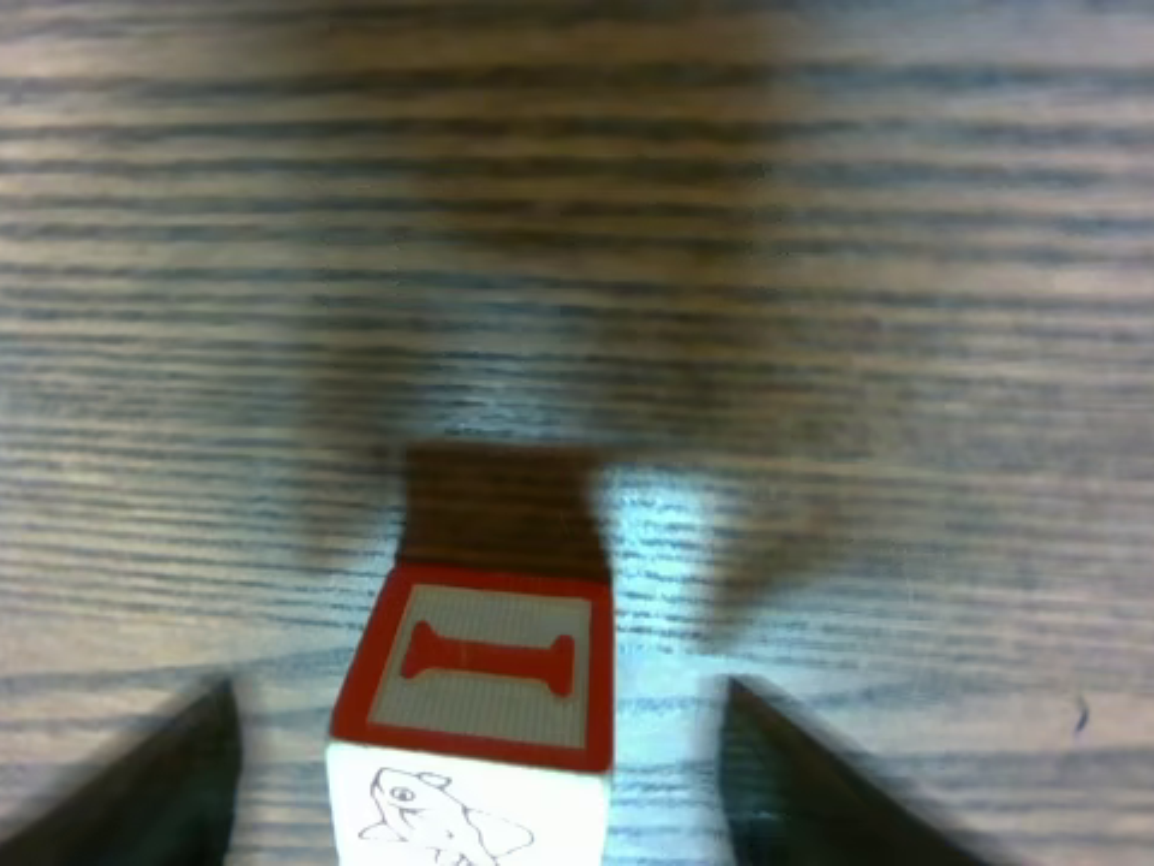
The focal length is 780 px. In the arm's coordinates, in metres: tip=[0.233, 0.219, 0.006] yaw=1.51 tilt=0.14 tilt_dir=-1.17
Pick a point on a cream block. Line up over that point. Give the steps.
Cream block: pixel (482, 674)
Spot straight below the gripper: (475, 716)
Gap right in the picture ≈ 0.001 m
Gap up in the picture ≈ 0.009 m
Picture right, in the arm's axes = (cos(yaw), sin(yaw)) = (cos(1.51), sin(1.51)) = (0.061, 0.998)
Picture up, in the arm's axes = (-sin(yaw), cos(yaw)) = (-0.998, 0.061)
Move = gap right × picture right + gap up × picture up = 0.001 × (0.061, 0.998) + 0.009 × (-0.998, 0.061) = (-0.009, 0.002) m
New position = tip + move = (0.233, 0.219) + (-0.009, 0.002) = (0.224, 0.221) m
Length of the move = √((-0.009)² + 0.002²) = 0.009 m
Already lined up (within 0.02 m)? 0.009 < 0.02, so yes
